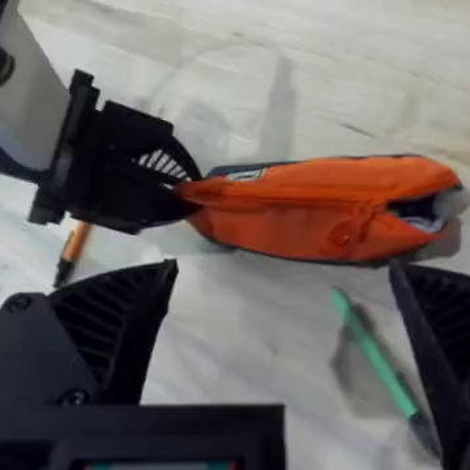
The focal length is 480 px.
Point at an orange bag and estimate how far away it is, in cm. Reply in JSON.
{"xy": [300, 209], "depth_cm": 35.3}
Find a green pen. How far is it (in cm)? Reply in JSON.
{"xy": [401, 396], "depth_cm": 36.6}
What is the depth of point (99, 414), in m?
0.102
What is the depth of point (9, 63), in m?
0.236
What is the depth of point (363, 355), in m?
0.391
